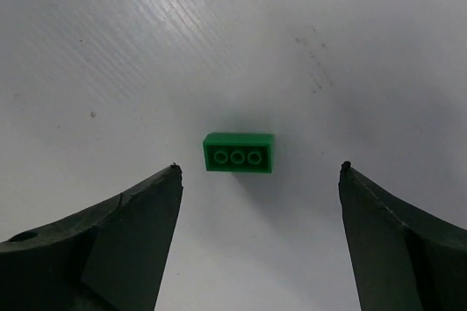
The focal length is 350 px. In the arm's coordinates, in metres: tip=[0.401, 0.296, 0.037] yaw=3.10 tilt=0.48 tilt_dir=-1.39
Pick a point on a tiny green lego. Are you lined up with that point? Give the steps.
Tiny green lego: at (230, 152)
Where the gripper would land: (262, 160)
Error right in the image: about -0.015 m
Error up in the image: about 0.002 m
Image right, in the arm's axes = (cos(yaw), sin(yaw)) = (cos(3.10), sin(3.10)) = (-0.999, 0.042)
Image up, in the arm's axes = (-sin(yaw), cos(yaw)) = (-0.042, -0.999)
Move = error right * image right + error up * image up = -0.015 * (-0.999, 0.042) + 0.002 * (-0.042, -0.999) = (0.015, -0.003) m
Goal = tip + move = (0.401, 0.296) + (0.015, -0.003) = (0.416, 0.293) m
Length of the move = sqrt(0.015^2 + (-0.003)^2) = 0.015 m
Lined up (within 0.02 m)? 0.015 < 0.02, so yes
